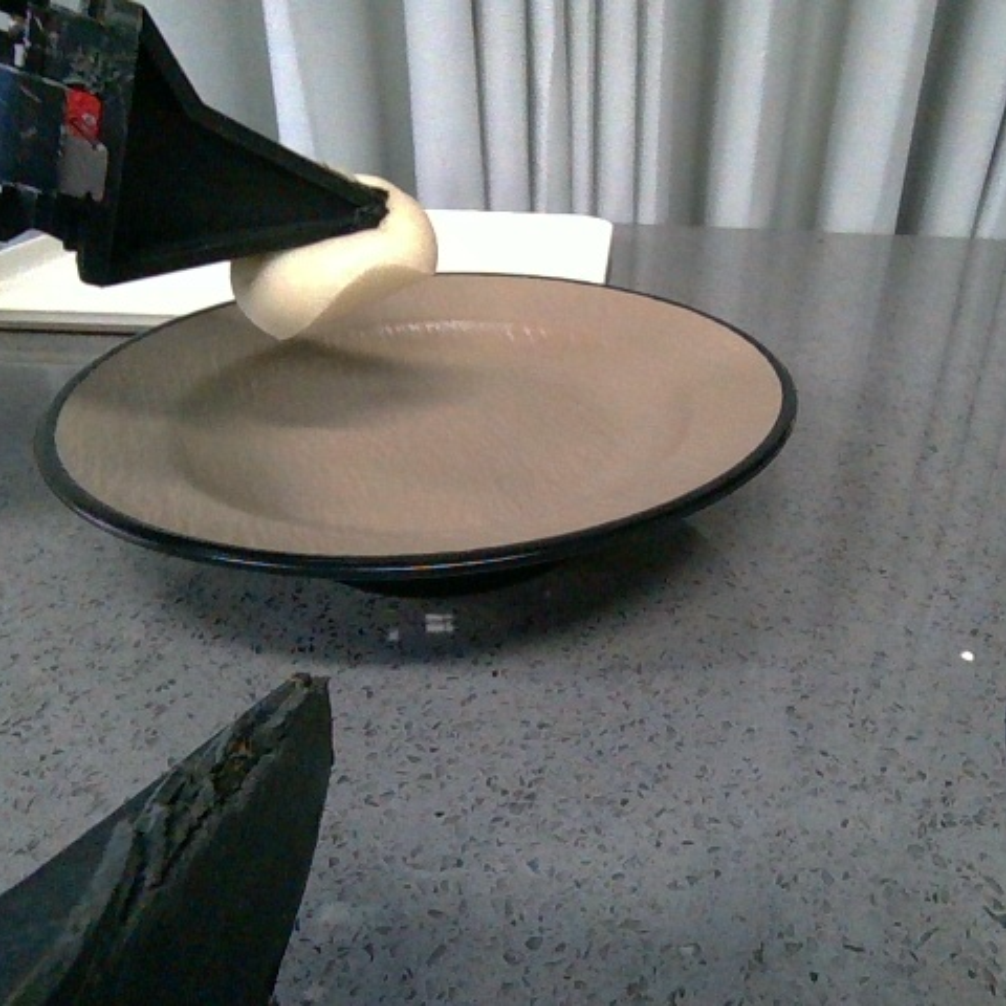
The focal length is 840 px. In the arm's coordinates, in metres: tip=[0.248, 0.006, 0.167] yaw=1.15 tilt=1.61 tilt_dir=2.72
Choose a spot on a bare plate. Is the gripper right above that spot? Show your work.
Bare plate: pixel (493, 424)
Going straight down, the gripper lands: below the picture
Gap right in the picture ≈ -0.040 m
Gap up in the picture ≈ 0.198 m
Picture right, in the arm's axes = (cos(yaw), sin(yaw)) = (cos(1.15), sin(1.15)) = (0.408, 0.913)
Picture up, in the arm's axes = (-sin(yaw), cos(yaw)) = (-0.913, 0.408)
Move = gap right × picture right + gap up × picture up = -0.040 × (0.408, 0.913) + 0.198 × (-0.913, 0.408) = (-0.197, 0.044) m
Target = tip + move = (0.248, 0.006) + (-0.197, 0.044) = (0.051, 0.050) m
Length of the move = √((-0.197)² + 0.044²) = 0.202 m
Lined up (within 0.02 m)? 0.202 ≥ 0.02, so no
